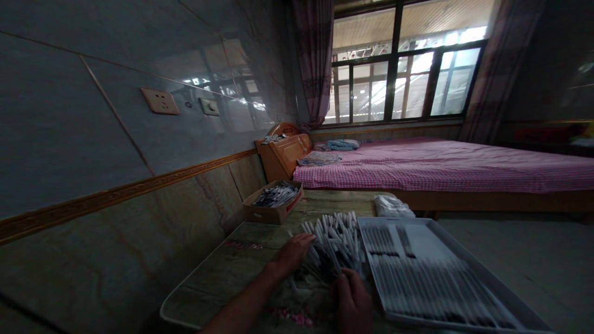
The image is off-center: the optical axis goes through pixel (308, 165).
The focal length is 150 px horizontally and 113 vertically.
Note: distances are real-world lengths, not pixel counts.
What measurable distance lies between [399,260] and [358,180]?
2.136ft

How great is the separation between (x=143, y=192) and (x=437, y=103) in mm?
5257

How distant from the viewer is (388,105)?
2346mm

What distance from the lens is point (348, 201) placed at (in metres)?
0.720

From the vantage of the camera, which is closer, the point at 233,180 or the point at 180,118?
the point at 180,118

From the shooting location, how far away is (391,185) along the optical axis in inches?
37.92

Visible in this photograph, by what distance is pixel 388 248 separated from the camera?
1.404 feet

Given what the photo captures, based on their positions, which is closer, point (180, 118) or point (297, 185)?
point (180, 118)

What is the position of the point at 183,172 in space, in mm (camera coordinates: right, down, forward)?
(-467, 36, 546)

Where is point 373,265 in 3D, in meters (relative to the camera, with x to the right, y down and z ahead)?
(0.172, 0.349, 0.382)

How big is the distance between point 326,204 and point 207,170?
58.6 cm

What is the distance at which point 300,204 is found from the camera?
2.390ft

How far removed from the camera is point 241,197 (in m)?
0.872

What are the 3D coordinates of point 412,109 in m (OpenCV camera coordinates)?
(3.320, -2.360, 4.653)

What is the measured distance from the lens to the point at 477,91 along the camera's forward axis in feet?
6.339

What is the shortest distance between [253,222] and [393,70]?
9.863 feet

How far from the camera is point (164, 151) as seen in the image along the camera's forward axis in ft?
1.577

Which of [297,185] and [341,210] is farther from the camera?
[297,185]

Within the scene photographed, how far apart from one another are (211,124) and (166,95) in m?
0.204

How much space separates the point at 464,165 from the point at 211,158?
1.560 metres

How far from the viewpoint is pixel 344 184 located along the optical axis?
3.279ft
